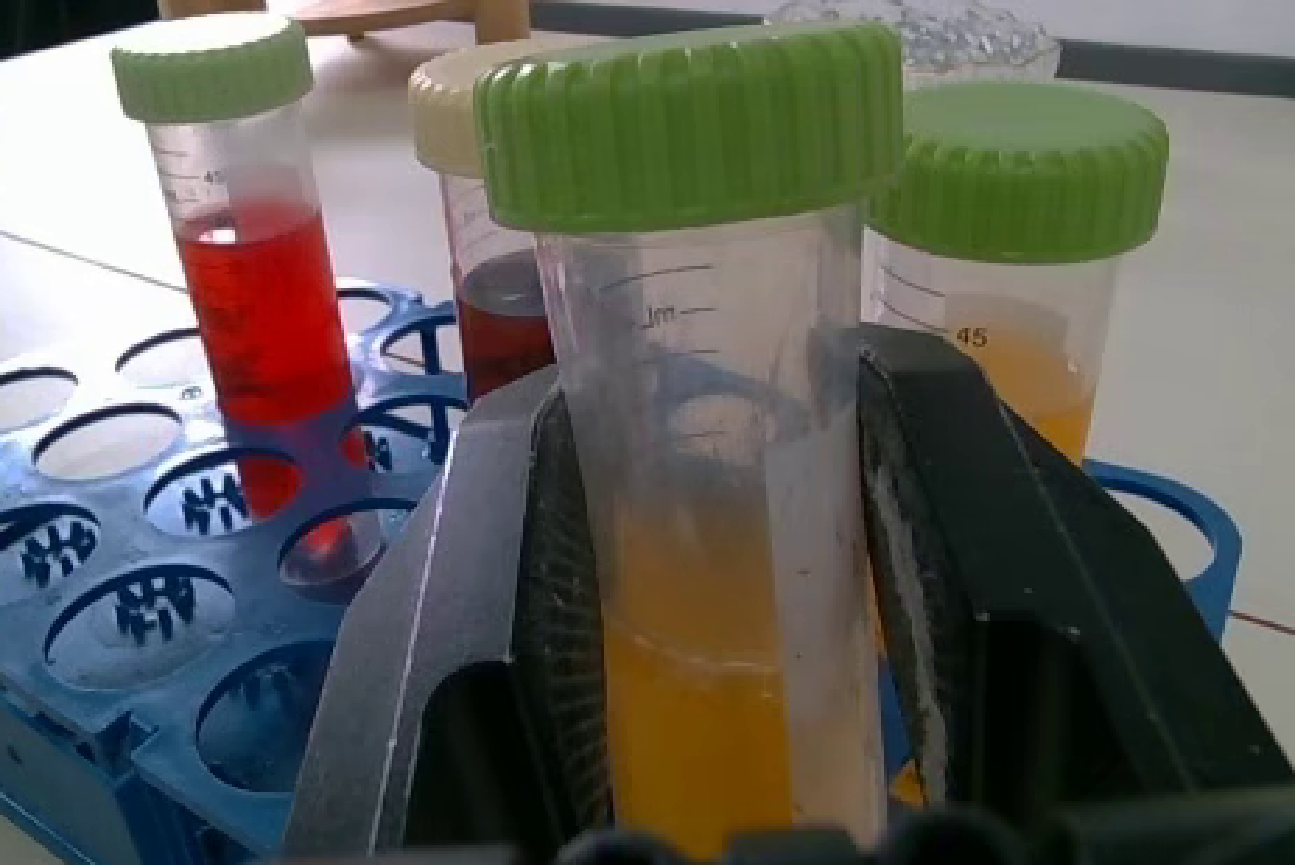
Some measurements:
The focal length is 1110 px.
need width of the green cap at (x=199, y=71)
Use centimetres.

3.2

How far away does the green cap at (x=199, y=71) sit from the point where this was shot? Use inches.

7.2

